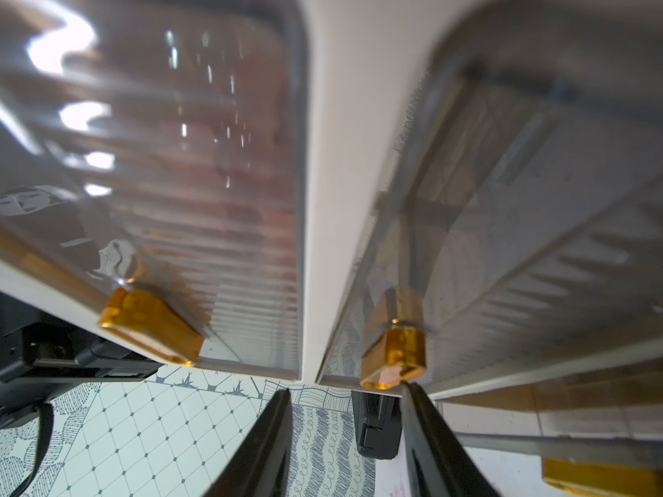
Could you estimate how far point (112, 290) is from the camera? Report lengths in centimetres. 8.8 centimetres
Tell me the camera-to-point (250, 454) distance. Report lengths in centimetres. 6.7 centimetres
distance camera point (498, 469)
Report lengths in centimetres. 21.6 centimetres
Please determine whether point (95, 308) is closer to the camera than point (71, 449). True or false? true
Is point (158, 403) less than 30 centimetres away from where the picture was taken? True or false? false
